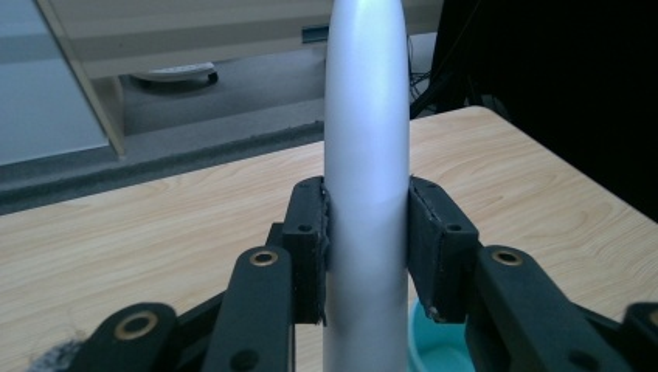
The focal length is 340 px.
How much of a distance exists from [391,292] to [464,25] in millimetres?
1317

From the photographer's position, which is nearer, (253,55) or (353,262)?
(353,262)

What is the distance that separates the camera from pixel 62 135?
3.996 ft

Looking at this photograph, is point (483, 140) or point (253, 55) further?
point (253, 55)

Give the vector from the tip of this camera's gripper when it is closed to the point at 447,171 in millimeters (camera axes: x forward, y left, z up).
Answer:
(320, -143, 27)

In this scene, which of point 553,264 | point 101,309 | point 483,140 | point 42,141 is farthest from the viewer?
point 42,141

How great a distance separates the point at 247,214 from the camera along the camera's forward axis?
368 mm

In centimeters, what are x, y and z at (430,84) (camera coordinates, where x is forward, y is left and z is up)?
(131.8, -39.7, 40.0)

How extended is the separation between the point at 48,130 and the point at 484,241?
145.5cm

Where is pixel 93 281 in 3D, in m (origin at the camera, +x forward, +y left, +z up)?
(0.304, 0.214, -0.087)

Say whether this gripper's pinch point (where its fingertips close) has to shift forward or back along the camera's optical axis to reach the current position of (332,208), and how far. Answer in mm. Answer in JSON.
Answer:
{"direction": "back", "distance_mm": 25}

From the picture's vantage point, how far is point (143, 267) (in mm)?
316

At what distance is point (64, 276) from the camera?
307 mm

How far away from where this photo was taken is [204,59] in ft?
4.124

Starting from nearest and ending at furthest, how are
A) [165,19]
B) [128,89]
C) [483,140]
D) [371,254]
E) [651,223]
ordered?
[371,254], [651,223], [483,140], [165,19], [128,89]

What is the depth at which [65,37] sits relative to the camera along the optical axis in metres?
1.044

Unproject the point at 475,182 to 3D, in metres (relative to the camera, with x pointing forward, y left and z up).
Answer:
(0.421, -0.183, 0.005)

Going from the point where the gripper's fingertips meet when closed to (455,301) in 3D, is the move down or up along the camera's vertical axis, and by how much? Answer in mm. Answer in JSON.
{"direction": "down", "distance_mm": 18}

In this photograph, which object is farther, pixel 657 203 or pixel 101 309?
pixel 657 203

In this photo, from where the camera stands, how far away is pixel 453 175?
0.427 metres

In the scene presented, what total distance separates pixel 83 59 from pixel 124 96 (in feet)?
2.004

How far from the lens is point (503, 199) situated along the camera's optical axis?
402 millimetres

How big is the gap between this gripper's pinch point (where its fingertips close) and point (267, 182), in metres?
0.305

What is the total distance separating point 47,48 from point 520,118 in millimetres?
1532

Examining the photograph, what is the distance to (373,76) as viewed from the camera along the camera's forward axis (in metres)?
0.085

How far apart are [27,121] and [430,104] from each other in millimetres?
1446

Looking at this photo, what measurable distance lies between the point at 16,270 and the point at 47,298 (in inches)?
2.03
